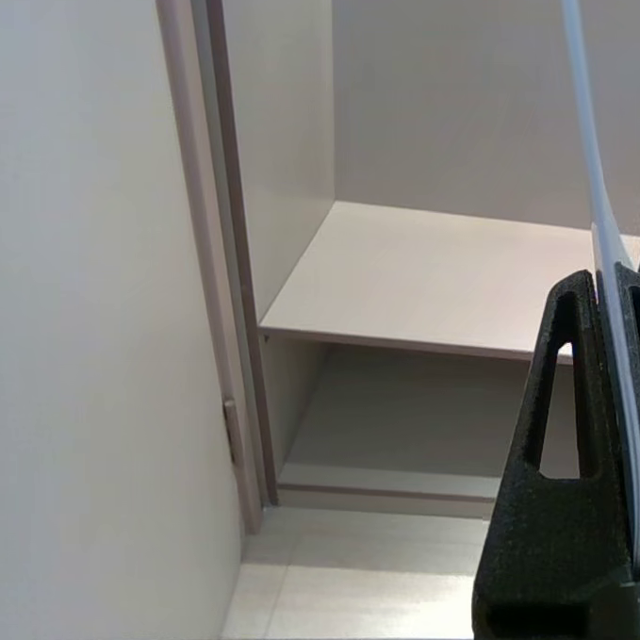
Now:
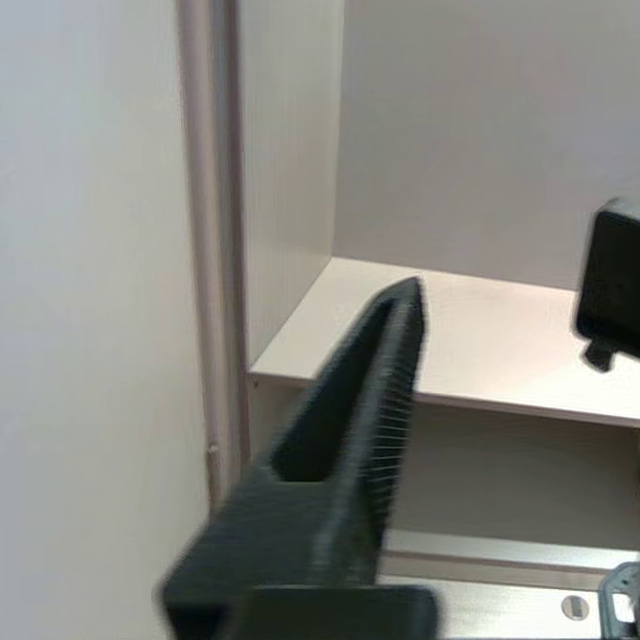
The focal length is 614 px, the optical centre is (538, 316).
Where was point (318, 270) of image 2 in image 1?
[321, 216]
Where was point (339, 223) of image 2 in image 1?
[336, 172]
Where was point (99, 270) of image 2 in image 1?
[97, 243]
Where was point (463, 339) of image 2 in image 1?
[472, 285]
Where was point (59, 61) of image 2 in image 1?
[28, 23]
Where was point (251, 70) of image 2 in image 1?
[236, 12]
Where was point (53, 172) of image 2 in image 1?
[37, 145]
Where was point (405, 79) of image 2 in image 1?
[401, 10]
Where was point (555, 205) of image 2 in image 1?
[562, 141]
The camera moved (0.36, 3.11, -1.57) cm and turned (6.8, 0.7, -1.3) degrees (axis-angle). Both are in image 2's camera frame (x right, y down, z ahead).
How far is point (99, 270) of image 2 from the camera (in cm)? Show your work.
In image 1: (97, 243)
Lens distortion: small
Corrected for the turn = (97, 243) rotated by (-6.8, -0.7, 1.3) degrees = (90, 306)
Parallax in y = 306 - 270 = 36 px
Pixels from centre = 306 - 316 = -10 px
Depth = (focal length * move down - pixels from centre * move ahead) / parallax = (614 * 3.11 - (-10) * (-1.57)) / 36 = (1909.54 - 15.7) / 36 = 1893.84 / 36 = 52.6 cm
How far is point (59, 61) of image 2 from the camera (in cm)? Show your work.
In image 1: (28, 23)
Lens distortion: small
Corrected for the turn = (28, 23) rotated by (-6.8, -0.7, 1.3) degrees = (46, 95)
Parallax in y = 95 - 61 = 34 px
Pixels from centre = 95 - 316 = -221 px
Depth = (focal length * move down - pixels from centre * move ahead) / parallax = (614 * 3.11 - (-221) * (-1.57)) / 34 = (1909.54 - 346.97) / 34 = 1562.57 / 34 = 46.0 cm
